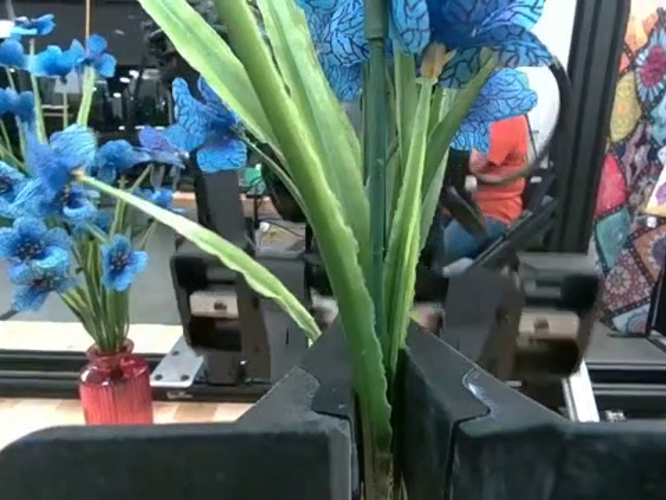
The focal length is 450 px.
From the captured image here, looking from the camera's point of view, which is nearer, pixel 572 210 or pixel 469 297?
pixel 469 297

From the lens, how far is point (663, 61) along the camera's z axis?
7.755 ft

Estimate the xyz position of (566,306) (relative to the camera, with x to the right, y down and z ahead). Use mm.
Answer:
(103, 25, 197)

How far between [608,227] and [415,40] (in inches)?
123.99

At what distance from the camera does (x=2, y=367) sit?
0.541 metres

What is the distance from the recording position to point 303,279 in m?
0.183

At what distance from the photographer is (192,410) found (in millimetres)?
489

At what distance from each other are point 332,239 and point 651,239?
292.8cm

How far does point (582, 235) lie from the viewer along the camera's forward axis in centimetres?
45.2

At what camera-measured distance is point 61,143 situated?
0.814 feet

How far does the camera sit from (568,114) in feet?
1.396

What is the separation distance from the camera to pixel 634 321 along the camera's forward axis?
8.320 feet

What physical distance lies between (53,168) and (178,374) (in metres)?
0.330

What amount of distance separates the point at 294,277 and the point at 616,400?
490 millimetres

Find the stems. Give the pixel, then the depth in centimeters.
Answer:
(376,278), 8.5 centimeters

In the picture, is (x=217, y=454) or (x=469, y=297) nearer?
(x=217, y=454)

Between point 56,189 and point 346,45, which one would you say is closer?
point 346,45

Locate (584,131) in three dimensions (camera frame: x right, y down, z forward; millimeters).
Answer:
(239, -113, 425)
